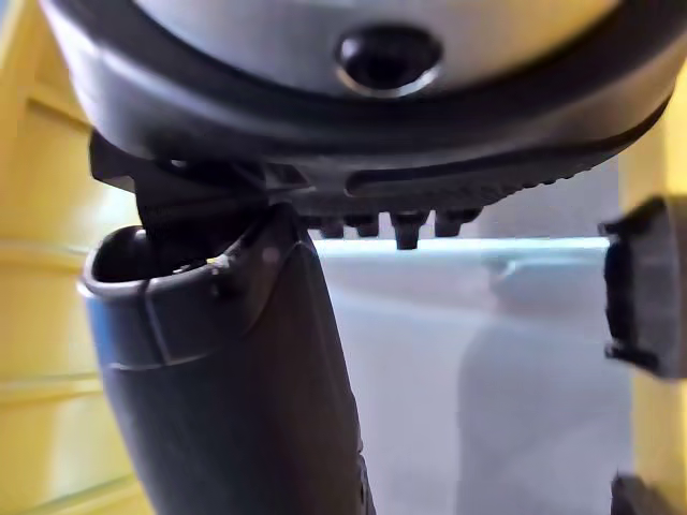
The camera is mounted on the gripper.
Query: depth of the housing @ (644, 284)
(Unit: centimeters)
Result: 8.7 centimeters
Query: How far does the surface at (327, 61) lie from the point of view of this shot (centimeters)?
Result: 3.9 centimeters
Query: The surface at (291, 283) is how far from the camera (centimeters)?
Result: 6.2 centimeters
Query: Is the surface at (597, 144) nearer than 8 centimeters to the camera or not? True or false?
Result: true
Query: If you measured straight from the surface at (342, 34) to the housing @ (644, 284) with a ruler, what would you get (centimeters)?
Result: 10.0 centimeters
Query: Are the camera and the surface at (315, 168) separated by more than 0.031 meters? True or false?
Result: true
